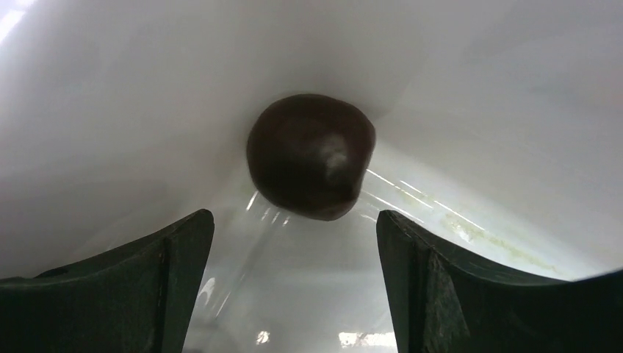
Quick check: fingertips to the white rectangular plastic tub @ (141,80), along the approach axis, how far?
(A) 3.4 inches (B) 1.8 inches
(A) 3.4 inches
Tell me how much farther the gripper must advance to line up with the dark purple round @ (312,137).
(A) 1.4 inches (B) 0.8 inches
(B) 0.8 inches
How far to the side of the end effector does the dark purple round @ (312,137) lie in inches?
0.4 inches right.
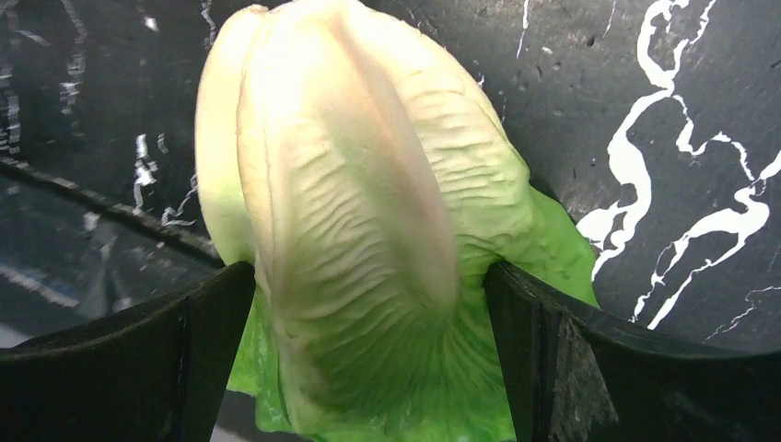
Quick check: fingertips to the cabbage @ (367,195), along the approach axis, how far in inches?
0.2 inches.
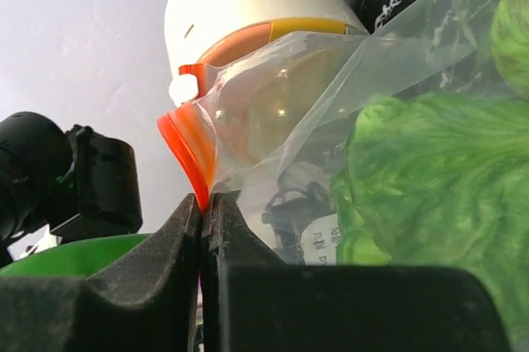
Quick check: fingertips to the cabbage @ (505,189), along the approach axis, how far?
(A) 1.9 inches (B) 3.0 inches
(A) 1.9 inches
